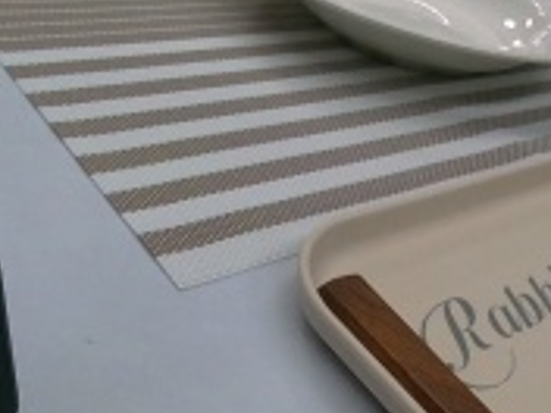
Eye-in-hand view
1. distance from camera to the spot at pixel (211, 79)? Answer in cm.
30.8 cm
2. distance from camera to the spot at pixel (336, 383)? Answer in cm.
17.9 cm
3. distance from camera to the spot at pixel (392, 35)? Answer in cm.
32.5 cm
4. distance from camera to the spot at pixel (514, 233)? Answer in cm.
25.4 cm
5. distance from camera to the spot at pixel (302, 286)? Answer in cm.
18.7 cm
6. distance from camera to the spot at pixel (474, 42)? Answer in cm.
41.8 cm
